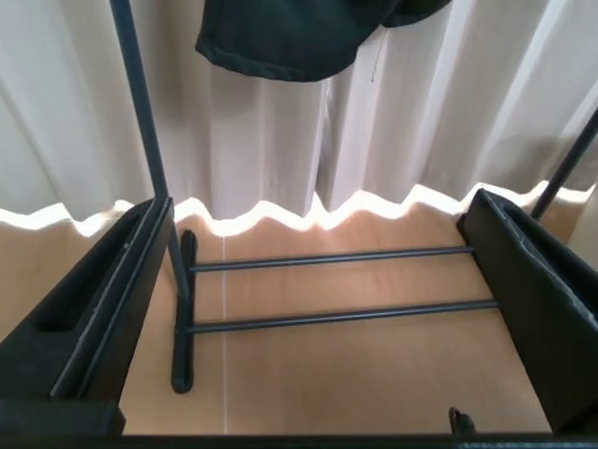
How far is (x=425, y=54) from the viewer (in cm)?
85.1

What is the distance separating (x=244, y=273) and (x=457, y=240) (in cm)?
59.2

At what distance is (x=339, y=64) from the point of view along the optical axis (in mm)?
504

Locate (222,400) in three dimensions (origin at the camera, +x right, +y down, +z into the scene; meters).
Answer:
(-0.152, 0.352, 0.798)

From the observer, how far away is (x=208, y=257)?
1043mm

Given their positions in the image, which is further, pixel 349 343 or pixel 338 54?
pixel 349 343

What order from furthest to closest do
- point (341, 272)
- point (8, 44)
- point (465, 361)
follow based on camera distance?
point (341, 272) > point (465, 361) > point (8, 44)

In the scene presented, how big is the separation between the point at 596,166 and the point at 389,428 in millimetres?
956

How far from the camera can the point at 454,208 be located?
1197 mm

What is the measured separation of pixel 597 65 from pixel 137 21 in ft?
3.28

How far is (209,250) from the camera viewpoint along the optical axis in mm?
1061

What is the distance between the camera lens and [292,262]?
1033 millimetres

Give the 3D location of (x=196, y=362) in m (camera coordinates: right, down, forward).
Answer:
(-0.218, 0.292, 0.848)

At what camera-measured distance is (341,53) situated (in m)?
0.49

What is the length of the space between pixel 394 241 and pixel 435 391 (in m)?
0.41

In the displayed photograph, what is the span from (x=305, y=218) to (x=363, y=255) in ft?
0.63

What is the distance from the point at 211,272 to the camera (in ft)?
3.30

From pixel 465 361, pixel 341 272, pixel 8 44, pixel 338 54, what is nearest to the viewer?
pixel 338 54

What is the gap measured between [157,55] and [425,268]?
31.59 inches

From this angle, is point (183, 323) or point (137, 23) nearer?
point (137, 23)

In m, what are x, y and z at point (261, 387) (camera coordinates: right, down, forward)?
(-0.077, 0.332, 0.820)

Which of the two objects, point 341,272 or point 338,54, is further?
point 341,272

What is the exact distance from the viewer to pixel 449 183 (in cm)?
116.2
